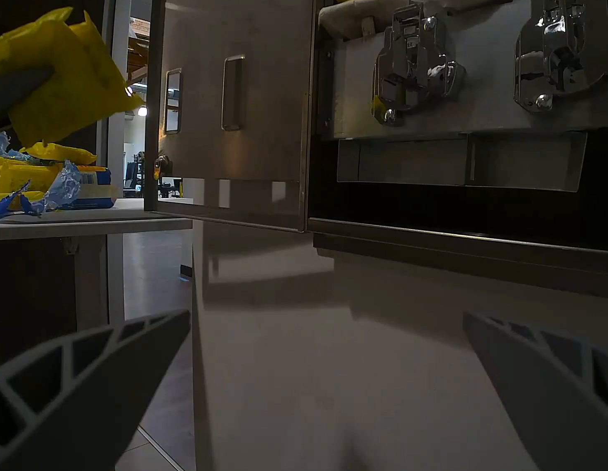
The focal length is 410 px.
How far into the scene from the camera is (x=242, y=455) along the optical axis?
0.611 m

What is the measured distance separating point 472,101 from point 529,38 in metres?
0.061

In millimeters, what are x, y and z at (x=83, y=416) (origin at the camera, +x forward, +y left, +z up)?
(71, 40, -33)

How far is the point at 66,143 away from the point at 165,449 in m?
1.335

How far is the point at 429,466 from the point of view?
38.4 cm

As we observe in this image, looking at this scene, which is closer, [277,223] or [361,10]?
[361,10]

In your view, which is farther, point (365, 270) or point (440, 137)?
point (365, 270)

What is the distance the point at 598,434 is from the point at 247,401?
587 millimetres

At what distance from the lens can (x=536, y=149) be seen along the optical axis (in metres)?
0.265

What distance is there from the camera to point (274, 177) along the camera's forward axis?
451mm

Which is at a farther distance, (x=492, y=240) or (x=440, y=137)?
(x=440, y=137)

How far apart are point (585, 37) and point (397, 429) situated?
38.5 cm

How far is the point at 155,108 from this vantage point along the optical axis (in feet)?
1.916

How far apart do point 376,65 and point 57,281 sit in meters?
1.735

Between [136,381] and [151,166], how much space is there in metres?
0.559

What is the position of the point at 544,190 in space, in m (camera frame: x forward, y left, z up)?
(0.253, -0.160, 0.029)

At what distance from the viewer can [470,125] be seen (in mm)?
295

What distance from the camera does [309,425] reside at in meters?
0.502

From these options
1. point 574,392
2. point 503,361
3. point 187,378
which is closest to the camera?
point 574,392

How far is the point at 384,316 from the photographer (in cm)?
41.2

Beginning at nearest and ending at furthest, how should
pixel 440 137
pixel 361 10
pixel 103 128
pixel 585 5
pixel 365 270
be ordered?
pixel 585 5
pixel 440 137
pixel 361 10
pixel 365 270
pixel 103 128

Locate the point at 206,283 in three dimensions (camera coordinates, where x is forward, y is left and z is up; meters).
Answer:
(0.653, 0.158, -0.077)

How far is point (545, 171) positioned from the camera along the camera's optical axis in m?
0.260
